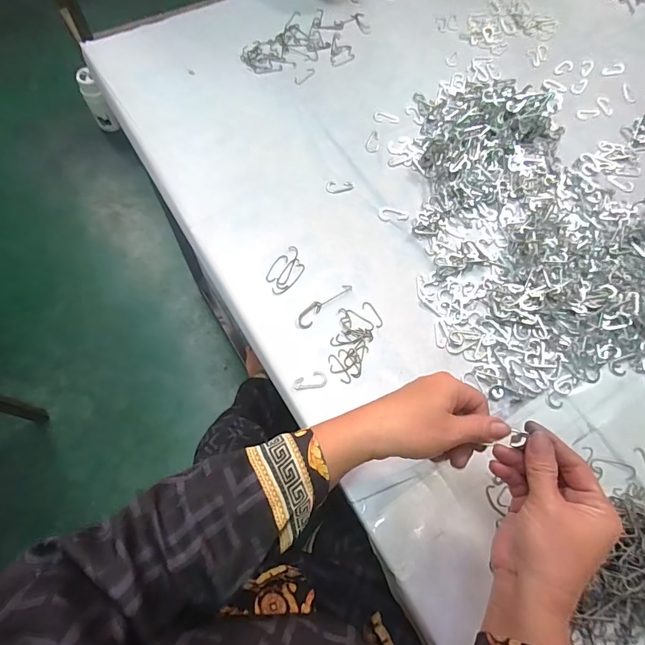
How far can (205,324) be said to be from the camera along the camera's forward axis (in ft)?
4.222

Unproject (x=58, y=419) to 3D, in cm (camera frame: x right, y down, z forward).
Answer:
(-78.6, 28.9, 117.4)

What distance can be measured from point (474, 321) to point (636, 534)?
245 millimetres

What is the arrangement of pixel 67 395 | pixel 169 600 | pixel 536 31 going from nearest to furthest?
pixel 169 600 < pixel 536 31 < pixel 67 395

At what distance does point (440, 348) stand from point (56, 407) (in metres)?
1.206

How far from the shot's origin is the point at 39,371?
4.125 feet

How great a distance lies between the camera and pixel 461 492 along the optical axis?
0.401 meters

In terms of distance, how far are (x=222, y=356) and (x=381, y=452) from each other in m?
1.039

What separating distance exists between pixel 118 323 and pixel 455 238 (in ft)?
3.688

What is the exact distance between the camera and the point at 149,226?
1.419m

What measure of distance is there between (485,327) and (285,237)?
26.0 cm

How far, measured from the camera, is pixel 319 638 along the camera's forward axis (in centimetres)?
28.5

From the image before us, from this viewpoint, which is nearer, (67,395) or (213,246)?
(213,246)

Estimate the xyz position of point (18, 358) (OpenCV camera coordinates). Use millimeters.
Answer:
(-997, 117, 1293)

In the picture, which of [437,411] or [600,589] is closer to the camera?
[437,411]

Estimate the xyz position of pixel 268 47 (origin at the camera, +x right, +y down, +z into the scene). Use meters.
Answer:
(-0.086, -0.437, 0.650)

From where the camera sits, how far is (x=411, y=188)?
1.793 feet

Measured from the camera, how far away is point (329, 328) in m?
0.460

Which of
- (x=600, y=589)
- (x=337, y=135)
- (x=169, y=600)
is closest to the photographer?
(x=169, y=600)

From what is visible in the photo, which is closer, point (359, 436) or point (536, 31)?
point (359, 436)

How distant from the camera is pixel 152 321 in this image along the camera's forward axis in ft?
4.201

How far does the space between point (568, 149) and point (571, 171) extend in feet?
0.140

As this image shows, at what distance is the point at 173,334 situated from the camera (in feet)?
4.174
